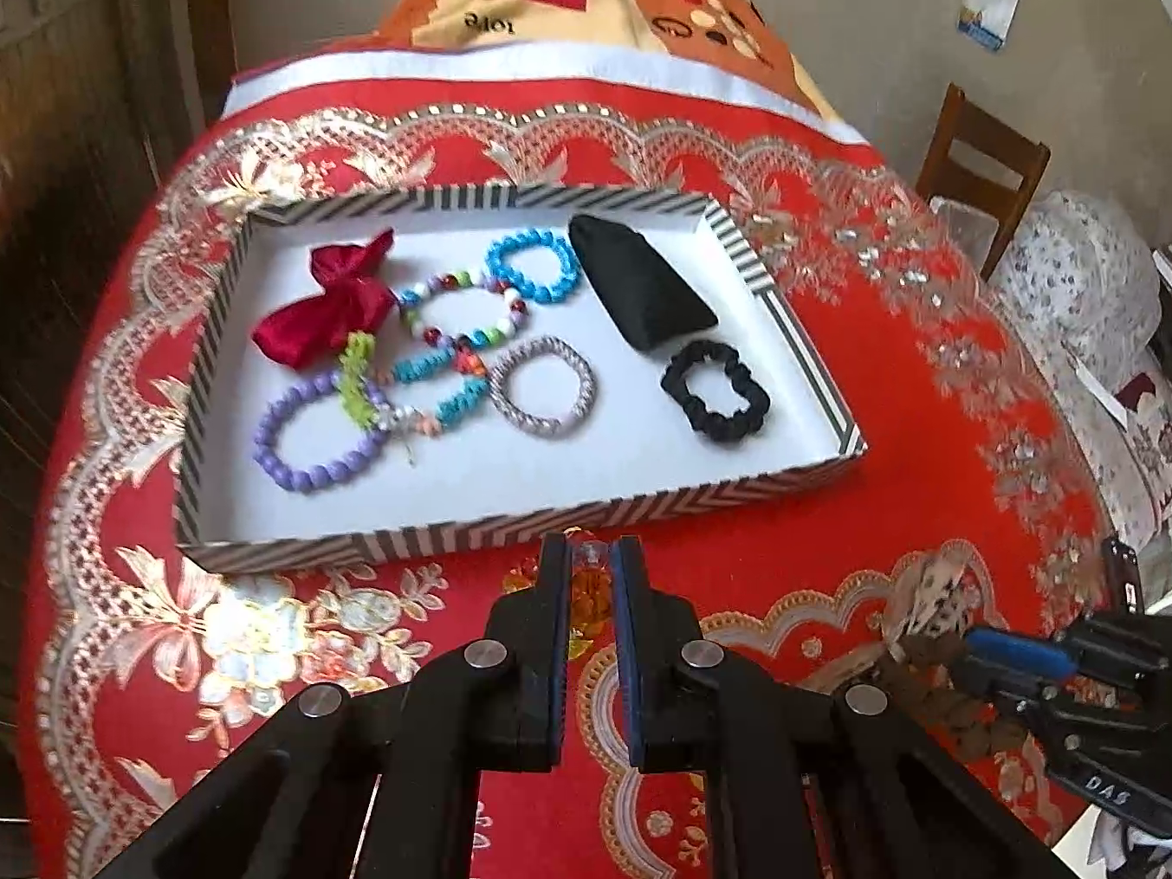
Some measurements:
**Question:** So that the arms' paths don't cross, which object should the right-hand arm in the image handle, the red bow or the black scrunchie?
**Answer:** the black scrunchie

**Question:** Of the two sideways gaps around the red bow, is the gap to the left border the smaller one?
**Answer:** yes

